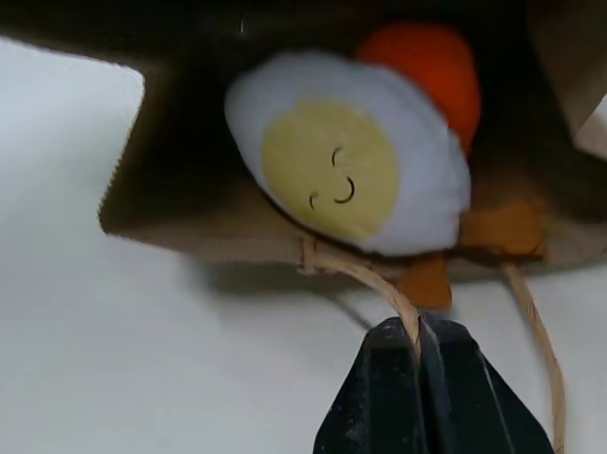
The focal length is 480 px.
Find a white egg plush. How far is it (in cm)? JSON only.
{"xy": [338, 137], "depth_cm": 15.4}
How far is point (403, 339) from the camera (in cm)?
8.2
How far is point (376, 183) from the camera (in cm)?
15.6
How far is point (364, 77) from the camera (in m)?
0.152
